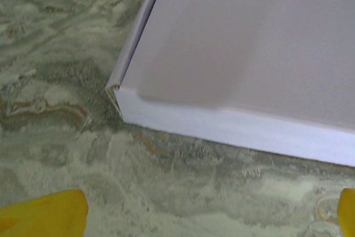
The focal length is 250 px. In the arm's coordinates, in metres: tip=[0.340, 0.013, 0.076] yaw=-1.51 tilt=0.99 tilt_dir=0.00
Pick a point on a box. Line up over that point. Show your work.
Box: pixel (269, 51)
Where the gripper would land: (201, 224)
Error right in the picture ~ 0.037 m
Error up in the picture ~ 0.093 m
Picture right, in the arm's axes = (cos(yaw), sin(yaw)) = (cos(-1.51), sin(-1.51)) = (0.061, -0.998)
Picture up, in the arm's axes = (-sin(yaw), cos(yaw)) = (0.998, 0.061)
Move = error right * picture right + error up * picture up = 0.037 * (0.061, -0.998) + 0.093 * (0.998, 0.061) = (0.095, -0.031) m
Target = tip + move = (0.340, 0.013) + (0.095, -0.031) = (0.435, -0.018) m
Distance to move = sqrt(0.095**2 + (-0.031)**2) = 0.100 m
Lined up to begin with (within 0.02 m)? 0.100 >= 0.02, so no
